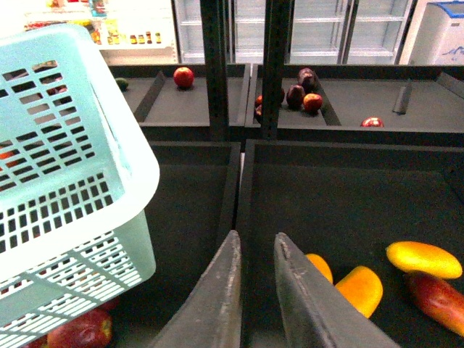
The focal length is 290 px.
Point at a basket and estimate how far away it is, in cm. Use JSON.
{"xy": [72, 188], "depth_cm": 42.8}
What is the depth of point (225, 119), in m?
0.851
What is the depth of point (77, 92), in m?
0.360
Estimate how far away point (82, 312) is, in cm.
30.4
